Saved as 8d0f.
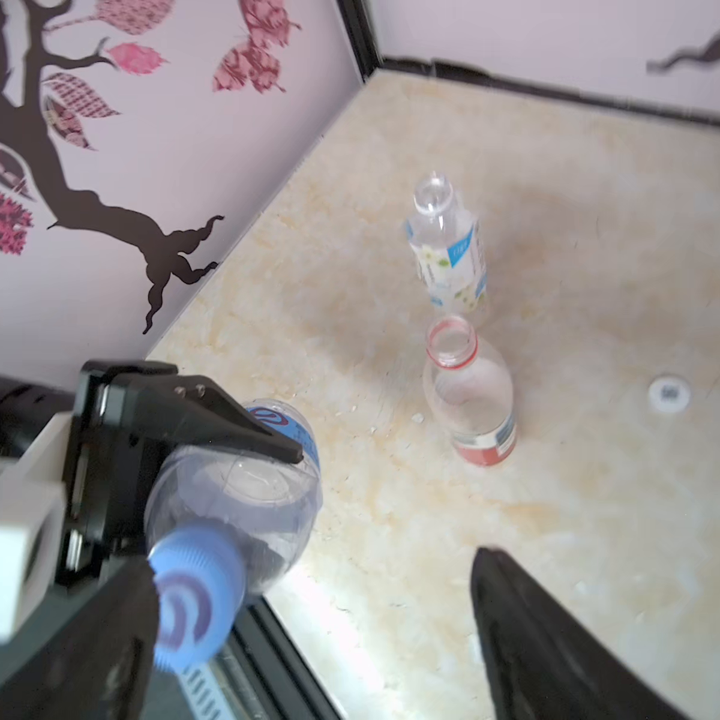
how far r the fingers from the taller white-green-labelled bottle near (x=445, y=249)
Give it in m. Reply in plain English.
Measured from the fingertips, the taller white-green-labelled bottle near (x=445, y=249) is 0.295m away.
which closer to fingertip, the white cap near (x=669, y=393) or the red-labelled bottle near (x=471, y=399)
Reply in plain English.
When the white cap near (x=669, y=393) and the red-labelled bottle near (x=471, y=399) are compared by distance to the fingertips, the closer is the red-labelled bottle.
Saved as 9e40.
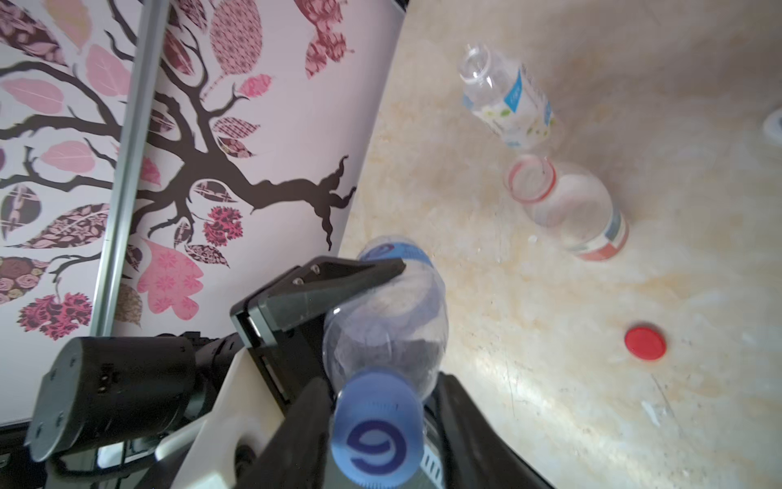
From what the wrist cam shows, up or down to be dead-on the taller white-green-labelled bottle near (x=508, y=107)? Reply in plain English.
Judging by the wrist camera, the tool tip reaches alignment with the taller white-green-labelled bottle near (x=508, y=107) by moving up.
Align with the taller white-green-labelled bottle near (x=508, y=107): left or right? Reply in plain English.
The side of the gripper that the taller white-green-labelled bottle near (x=508, y=107) is on is the right.
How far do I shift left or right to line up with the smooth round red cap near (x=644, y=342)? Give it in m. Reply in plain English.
In the left-right direction, the smooth round red cap near (x=644, y=342) is displaced from the claw by 0.275m right.
